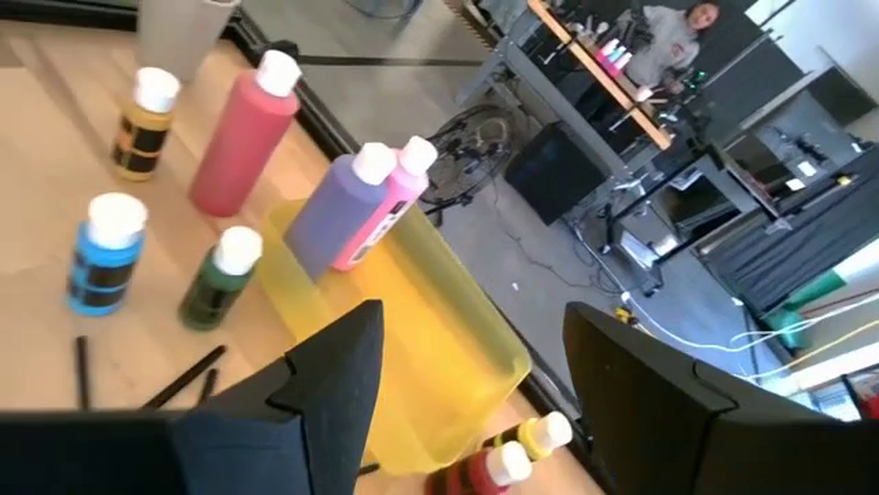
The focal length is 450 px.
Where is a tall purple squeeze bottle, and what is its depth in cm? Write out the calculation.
Position in the image: (349, 194)
Edge pixels: (317, 187), (363, 223)
Apparent size = sqrt((363 - 317)^2 + (223 - 187)^2) = 58 px
Actual size ≈ 4.6 cm
Distance = focal length * actual size / apparent size = 450 * 4.6 / 58 = 35.7 cm
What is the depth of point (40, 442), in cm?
3.4
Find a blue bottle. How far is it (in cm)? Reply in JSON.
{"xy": [111, 231], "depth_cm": 25.5}
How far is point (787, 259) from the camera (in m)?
4.354
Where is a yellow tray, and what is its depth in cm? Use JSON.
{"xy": [456, 366], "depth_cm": 49.1}
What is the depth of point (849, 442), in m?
0.041
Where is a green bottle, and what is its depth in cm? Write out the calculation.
Position in the image: (234, 256)
Edge pixels: (201, 266), (241, 290)
Apparent size = sqrt((241 - 201)^2 + (290 - 266)^2) = 47 px
Actual size ≈ 3.1 cm
Distance = focal length * actual size / apparent size = 450 * 3.1 / 47 = 29.7 cm
